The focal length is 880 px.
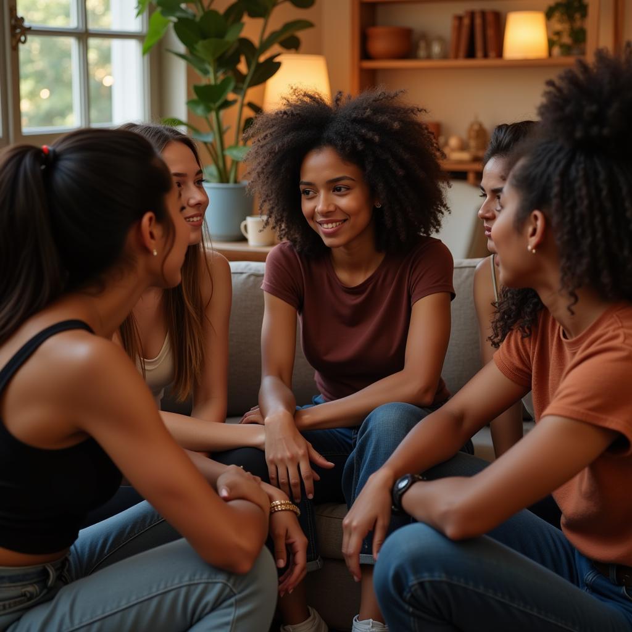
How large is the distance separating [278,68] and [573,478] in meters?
2.79

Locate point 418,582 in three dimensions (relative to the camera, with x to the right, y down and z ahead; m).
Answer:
(0.14, 0.37, 1.23)

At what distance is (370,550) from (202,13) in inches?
105

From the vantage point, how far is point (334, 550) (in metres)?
1.84

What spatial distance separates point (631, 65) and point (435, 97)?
4033 mm

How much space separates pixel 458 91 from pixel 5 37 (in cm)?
283

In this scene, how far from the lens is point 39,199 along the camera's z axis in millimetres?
1193

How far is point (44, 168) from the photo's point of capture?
4.04ft

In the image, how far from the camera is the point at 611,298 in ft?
4.18

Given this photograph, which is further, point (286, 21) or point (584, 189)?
point (286, 21)

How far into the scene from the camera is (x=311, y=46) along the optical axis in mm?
4945

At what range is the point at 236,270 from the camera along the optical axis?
2459 mm

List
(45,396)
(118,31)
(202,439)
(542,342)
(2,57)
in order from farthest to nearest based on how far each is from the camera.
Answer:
(118,31)
(2,57)
(202,439)
(542,342)
(45,396)

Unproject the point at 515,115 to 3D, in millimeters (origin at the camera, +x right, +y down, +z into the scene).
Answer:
(1141, -1152, 5043)

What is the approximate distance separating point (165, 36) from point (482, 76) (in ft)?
6.51

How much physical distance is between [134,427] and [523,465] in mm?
528

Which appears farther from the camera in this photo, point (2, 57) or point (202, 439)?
point (2, 57)

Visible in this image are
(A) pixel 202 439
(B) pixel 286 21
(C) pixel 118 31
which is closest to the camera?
(A) pixel 202 439

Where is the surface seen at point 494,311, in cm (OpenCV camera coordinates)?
(34, -1, 169)

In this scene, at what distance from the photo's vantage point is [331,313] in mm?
2033

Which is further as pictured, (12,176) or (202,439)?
(202,439)

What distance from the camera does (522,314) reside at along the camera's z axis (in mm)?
1542

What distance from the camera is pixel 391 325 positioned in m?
1.99
